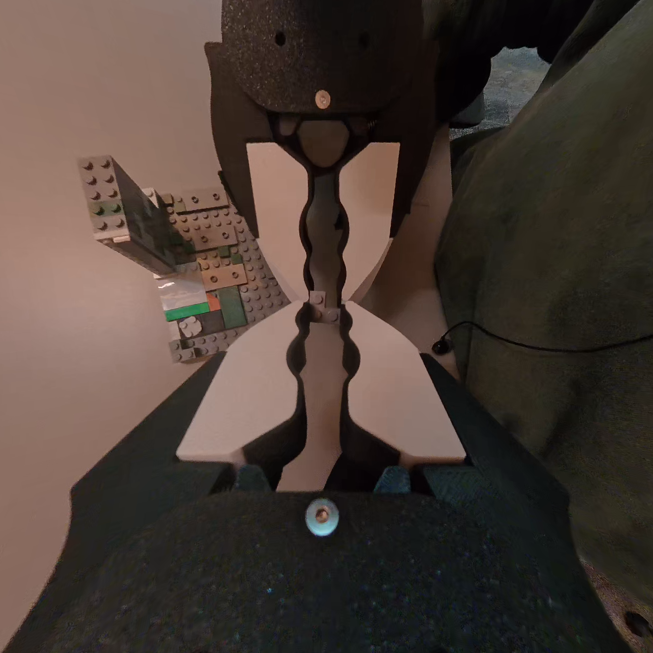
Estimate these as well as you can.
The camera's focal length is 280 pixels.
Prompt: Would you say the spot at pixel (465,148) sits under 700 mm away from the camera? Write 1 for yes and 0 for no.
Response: 1

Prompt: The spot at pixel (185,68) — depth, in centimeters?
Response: 23 cm

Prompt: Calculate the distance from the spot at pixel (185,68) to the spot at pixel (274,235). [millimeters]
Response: 211 mm

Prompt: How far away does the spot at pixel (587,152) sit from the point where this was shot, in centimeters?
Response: 15 cm

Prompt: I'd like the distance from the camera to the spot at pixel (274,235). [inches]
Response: 5 in

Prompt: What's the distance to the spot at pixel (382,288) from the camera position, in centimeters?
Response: 25 cm

